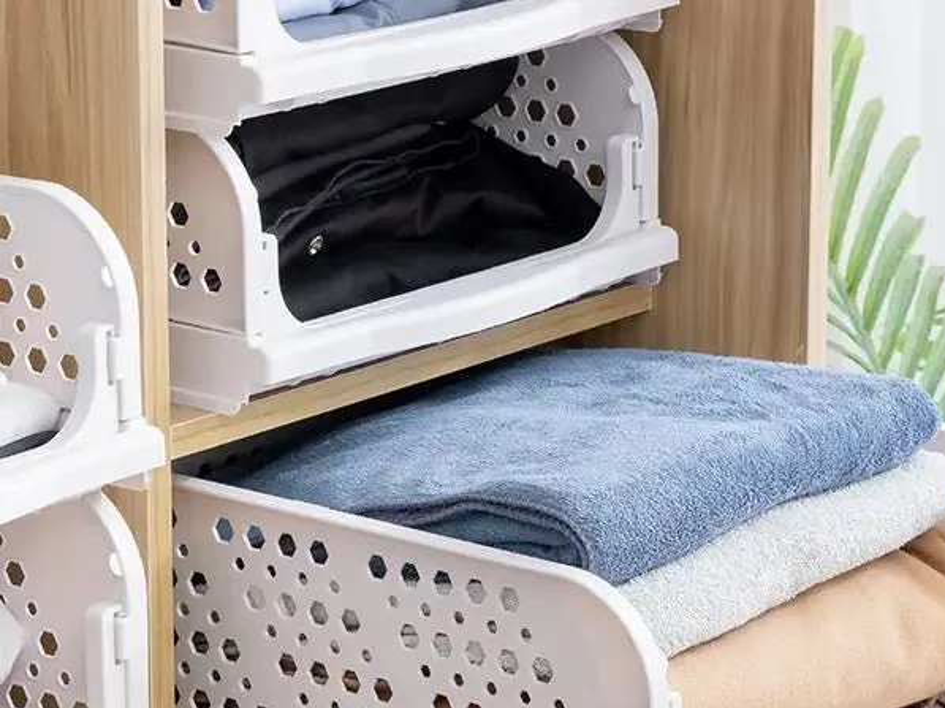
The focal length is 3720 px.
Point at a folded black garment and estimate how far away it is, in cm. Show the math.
Pixel: (421, 219)
Endpoints: (279, 254), (580, 184)
Size in pixels = sqrt((580 - 279)**2 + (254 - 184)**2) = 309 px
Real size ~ 17.6 cm
Distance = focal length * real size / size in pixels = 3720 * 17.6 / 309 = 211.9 cm
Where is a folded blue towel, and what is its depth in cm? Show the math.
Pixel: (605, 450)
Endpoints: (225, 475), (934, 425)
Size in pixels = sqrt((934 - 225)**2 + (475 - 425)**2) = 711 px
Real size ~ 38.3 cm
Distance = focal length * real size / size in pixels = 3720 * 38.3 / 711 = 200.4 cm
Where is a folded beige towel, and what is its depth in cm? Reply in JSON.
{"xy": [842, 650], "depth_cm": 198.9}
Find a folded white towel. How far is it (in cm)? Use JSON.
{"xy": [792, 553], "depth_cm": 198.0}
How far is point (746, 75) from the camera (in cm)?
223.0
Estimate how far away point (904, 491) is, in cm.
205.9
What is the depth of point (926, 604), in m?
2.038
